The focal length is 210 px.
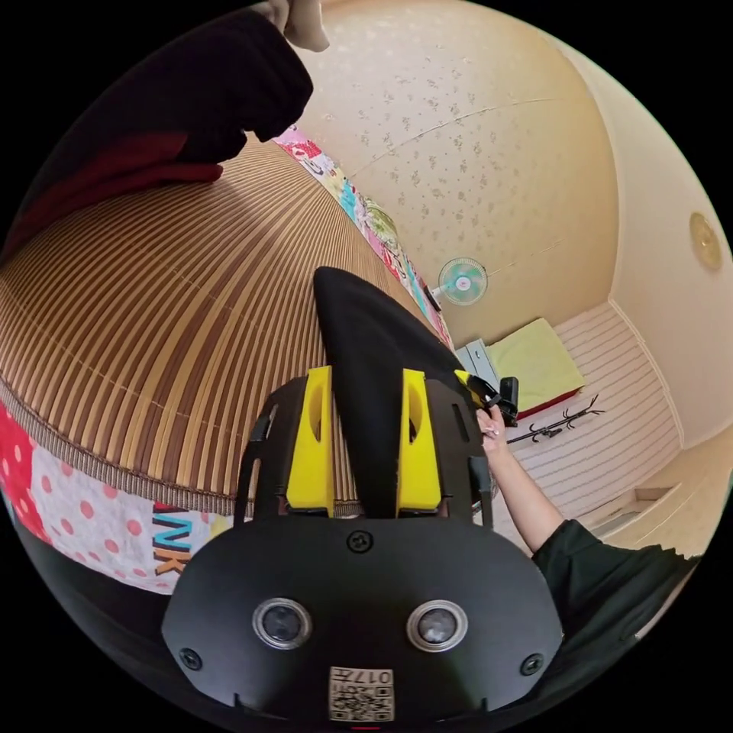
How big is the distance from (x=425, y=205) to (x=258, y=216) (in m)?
1.687

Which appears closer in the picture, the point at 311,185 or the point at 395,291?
the point at 311,185

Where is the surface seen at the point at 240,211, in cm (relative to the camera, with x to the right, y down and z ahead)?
(-24.3, -30.6, 29.5)

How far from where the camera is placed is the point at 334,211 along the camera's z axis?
72.1 cm

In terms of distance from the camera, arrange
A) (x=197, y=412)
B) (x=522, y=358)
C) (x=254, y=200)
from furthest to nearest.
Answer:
(x=522, y=358)
(x=254, y=200)
(x=197, y=412)

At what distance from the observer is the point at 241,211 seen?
0.297m

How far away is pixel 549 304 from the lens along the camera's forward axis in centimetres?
224.7

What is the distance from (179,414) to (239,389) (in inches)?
2.88

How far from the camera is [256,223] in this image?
32.4cm

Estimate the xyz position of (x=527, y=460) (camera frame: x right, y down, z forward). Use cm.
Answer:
(209.5, 114.1, 225.0)

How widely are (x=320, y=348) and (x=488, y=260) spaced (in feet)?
7.452

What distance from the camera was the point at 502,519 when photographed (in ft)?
7.130

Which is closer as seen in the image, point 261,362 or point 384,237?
point 261,362

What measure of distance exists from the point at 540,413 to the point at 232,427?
325.7cm

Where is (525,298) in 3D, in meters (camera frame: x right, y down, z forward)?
(1.985, -0.943, 2.211)

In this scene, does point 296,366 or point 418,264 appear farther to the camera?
point 418,264

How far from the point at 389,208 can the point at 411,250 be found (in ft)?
1.490

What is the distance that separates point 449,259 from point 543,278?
52.10 inches

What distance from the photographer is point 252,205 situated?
32.7cm

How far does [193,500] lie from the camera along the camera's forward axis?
129mm

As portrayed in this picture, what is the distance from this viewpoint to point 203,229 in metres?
0.219

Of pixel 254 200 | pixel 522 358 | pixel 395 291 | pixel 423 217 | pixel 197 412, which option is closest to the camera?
pixel 197 412

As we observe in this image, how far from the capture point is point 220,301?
0.726 ft
